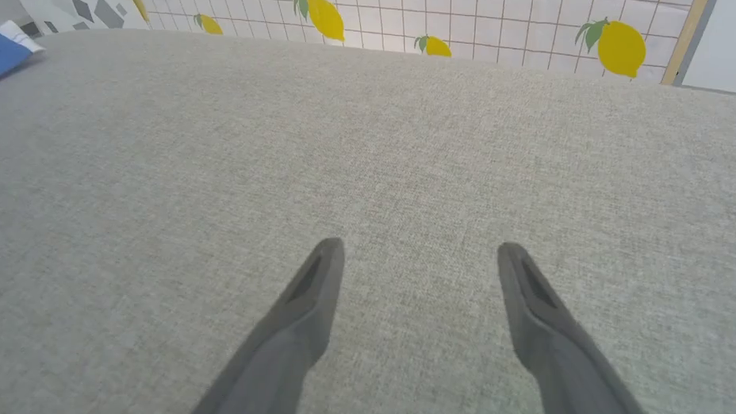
### Which of the two, the surface at (111,354) or the surface at (208,159), is further from the camera?
The surface at (208,159).

### camera to the surface at (73,143) distance pls
A rough figure will do. Spell it out.
Twenty-three centimetres.

### Give me the depth of the surface at (619,403). A rough figure will do. Spell it out.
Six centimetres.

### camera to the surface at (346,65) longer than camera to the surface at (628,269)?
Yes.

### Quick one: depth of the surface at (323,166)? A rough figure will do. Spell it out.
Nineteen centimetres.

### Could you work out the distance between the surface at (111,354) and the surface at (73,143)? A rough figure will do. Spell it out.
Fifteen centimetres.

### Quick check: how far is the surface at (628,269) from the surface at (619,403)? A rough figure will do. Spell it out.
Eight centimetres.

### Straight-line distance, the surface at (323,166) to the surface at (346,65)? A rough figure will do. Spell it out.
Thirteen centimetres.

